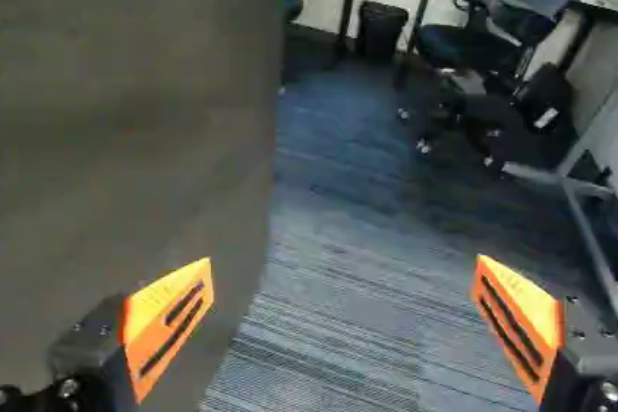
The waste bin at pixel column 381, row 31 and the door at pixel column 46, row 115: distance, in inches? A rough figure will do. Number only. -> 105
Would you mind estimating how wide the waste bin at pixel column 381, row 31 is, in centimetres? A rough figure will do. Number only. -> 32
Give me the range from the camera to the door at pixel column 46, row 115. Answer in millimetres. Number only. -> 264
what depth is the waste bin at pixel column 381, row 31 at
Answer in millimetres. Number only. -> 2609
